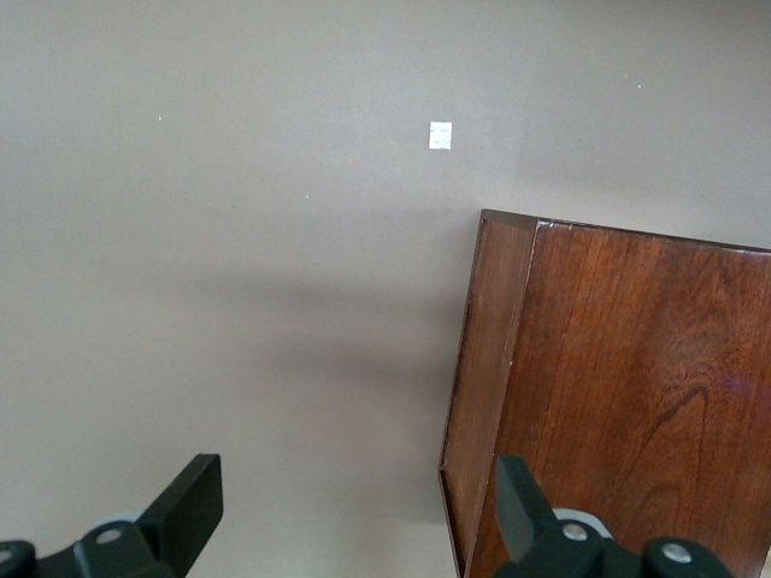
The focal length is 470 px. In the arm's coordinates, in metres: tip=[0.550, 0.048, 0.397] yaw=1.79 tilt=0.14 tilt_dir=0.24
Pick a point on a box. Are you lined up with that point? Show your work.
Box: pixel (627, 397)
Where the gripper would land: (379, 268)
Offset right in the picture: about 0.199 m
Offset up in the picture: about -0.072 m
Picture right, in the arm's axes = (cos(yaw), sin(yaw)) = (cos(1.79), sin(1.79)) = (-0.217, 0.976)
Picture up, in the arm's axes = (-sin(yaw), cos(yaw)) = (-0.976, -0.217)
Move = offset right * picture right + offset up * picture up = 0.199 * (-0.217, 0.976) + (-0.072) * (-0.976, -0.217) = (0.027, 0.210) m
New position = tip + move = (0.550, 0.048) + (0.027, 0.210) = (0.577, 0.258) m
Length of the move = sqrt(0.027^2 + 0.210^2) = 0.212 m
Lined up (within 0.02 m)? 0.212 >= 0.02, so no
